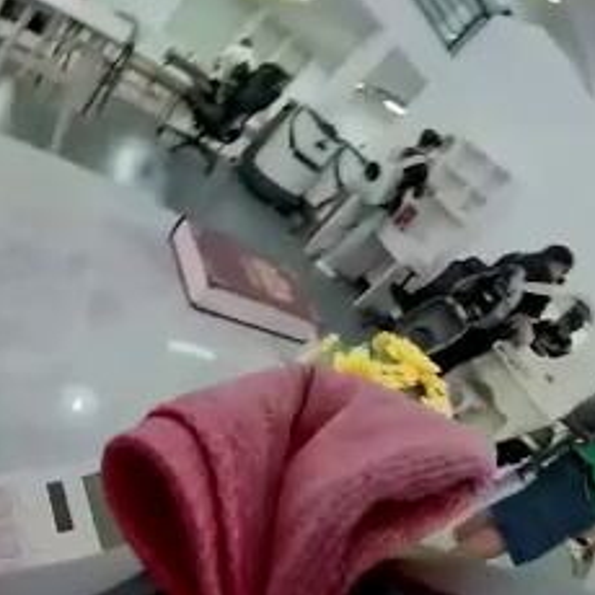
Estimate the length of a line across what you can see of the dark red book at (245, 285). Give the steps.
Physical size ≈ 21.9 cm
Edge pixels: (177, 258), (314, 313)
Size in the image = sqrt((314 - 177)^2 + (313 - 258)^2) = 148 px
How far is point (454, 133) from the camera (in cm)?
354.7
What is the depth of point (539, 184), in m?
2.955
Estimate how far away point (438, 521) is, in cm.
7.9
